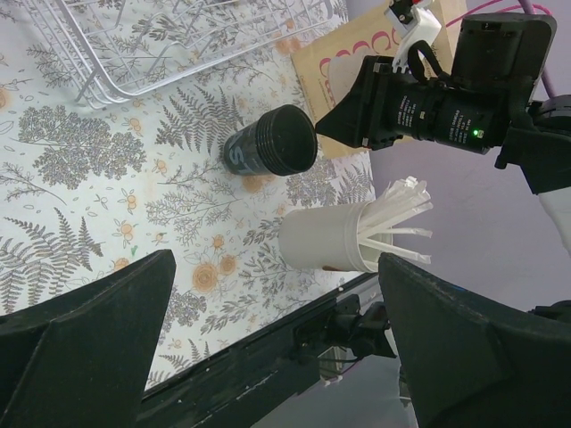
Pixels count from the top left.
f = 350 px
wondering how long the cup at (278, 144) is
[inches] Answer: about 4.8 in
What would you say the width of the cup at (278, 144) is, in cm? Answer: about 7.6 cm
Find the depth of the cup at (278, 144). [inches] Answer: about 17.3 in
